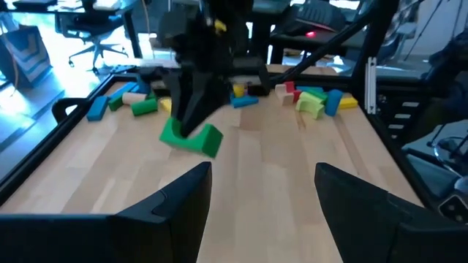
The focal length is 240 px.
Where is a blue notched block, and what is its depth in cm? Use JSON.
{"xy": [96, 112], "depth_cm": 56.1}
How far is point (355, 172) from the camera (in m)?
0.46
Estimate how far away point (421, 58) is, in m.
2.99
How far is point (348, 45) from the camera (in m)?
0.83
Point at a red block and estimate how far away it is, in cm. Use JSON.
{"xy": [289, 83], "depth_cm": 66.6}
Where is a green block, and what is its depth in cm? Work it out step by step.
Location: (145, 107)
Edge pixels: (131, 110), (157, 104)
Size in pixels = sqrt((157 - 131)^2 + (110 - 104)^2) = 27 px
Physical size ≈ 6.1 cm
Distance from the camera = focal length * physical size / size in pixels = 240 * 6.1 / 27 = 54.2 cm
